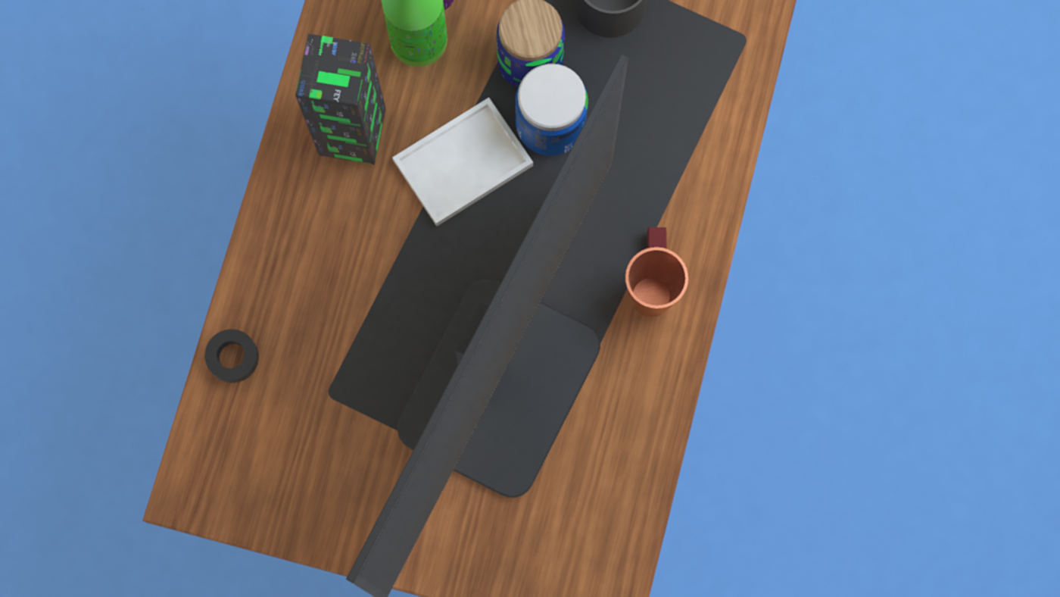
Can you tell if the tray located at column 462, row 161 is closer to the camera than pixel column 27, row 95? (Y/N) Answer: Y.
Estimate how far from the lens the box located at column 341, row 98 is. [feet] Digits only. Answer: 6.1
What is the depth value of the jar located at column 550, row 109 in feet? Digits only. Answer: 6.5
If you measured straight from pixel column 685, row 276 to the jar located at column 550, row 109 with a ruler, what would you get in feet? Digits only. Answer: 0.8
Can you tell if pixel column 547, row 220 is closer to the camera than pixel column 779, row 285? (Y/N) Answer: Y.
